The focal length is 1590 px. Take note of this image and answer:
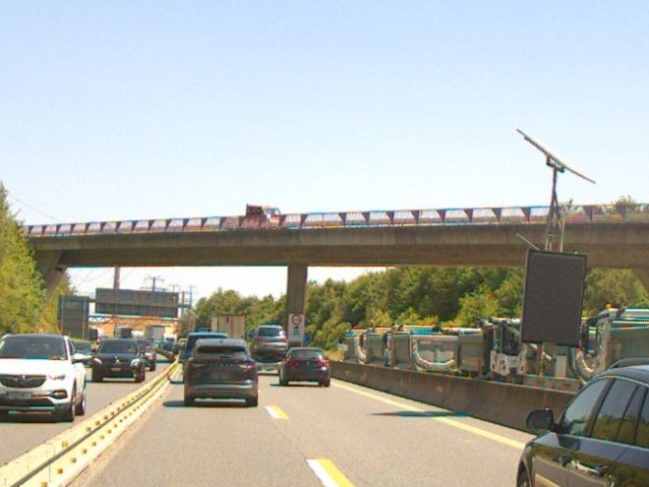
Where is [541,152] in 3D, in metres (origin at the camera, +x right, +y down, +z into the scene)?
(4.99, -2.00, 36.89)

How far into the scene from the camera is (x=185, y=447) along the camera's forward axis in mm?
23486

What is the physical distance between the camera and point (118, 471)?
18710mm

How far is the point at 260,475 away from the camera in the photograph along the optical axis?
61.2 feet

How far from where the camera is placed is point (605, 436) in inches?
425

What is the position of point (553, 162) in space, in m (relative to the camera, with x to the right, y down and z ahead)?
(5.29, -1.77, 37.22)

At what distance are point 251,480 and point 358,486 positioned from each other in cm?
131

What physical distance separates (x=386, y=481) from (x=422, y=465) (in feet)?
8.19

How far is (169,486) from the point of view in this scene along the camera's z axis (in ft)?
55.6

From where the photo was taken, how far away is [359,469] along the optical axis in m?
20.0

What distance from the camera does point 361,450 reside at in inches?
933

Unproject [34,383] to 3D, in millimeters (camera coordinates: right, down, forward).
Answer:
(-5596, 2570, 30425)

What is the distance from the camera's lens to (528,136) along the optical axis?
37274 millimetres

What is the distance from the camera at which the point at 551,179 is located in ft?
123
